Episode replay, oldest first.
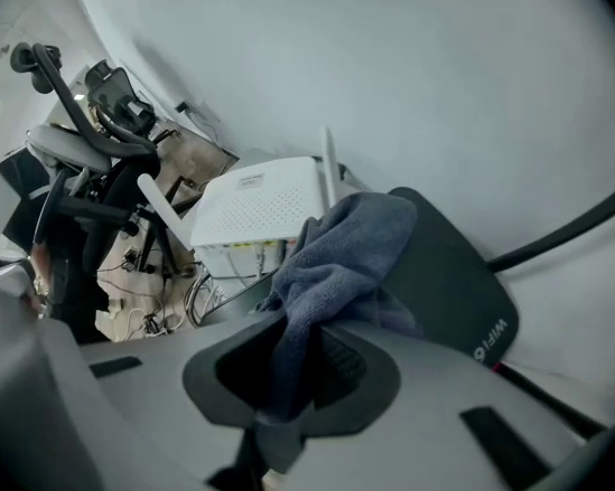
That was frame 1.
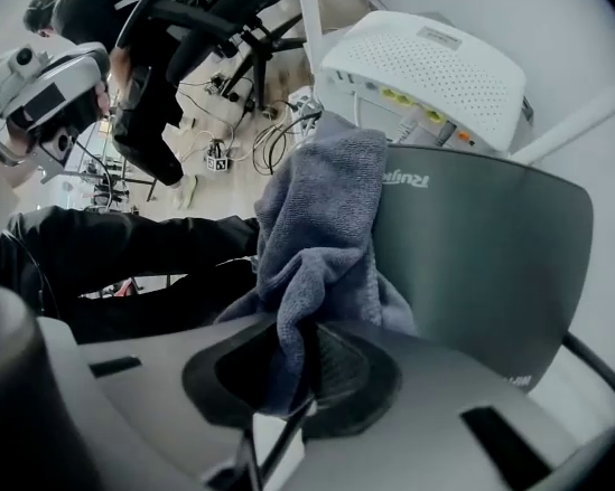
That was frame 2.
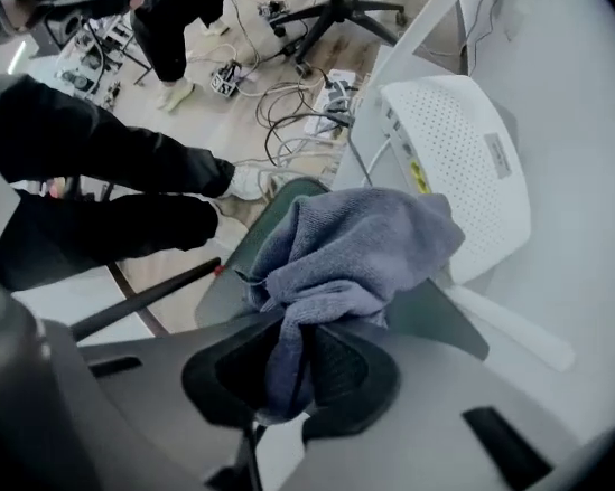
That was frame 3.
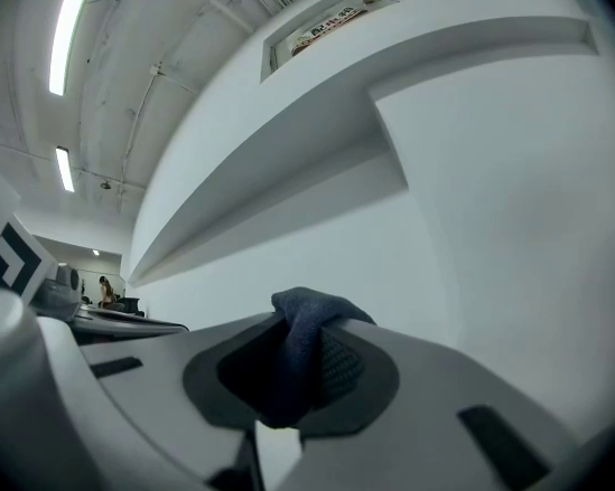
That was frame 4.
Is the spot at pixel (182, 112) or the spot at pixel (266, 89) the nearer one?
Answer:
the spot at pixel (266, 89)
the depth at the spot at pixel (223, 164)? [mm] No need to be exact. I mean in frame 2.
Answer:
about 693 millimeters
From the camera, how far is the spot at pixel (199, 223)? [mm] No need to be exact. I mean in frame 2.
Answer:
about 401 millimeters
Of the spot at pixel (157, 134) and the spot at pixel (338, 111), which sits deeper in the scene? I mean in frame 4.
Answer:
the spot at pixel (157, 134)
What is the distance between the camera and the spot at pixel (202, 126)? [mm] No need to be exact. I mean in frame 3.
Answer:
about 558 millimeters
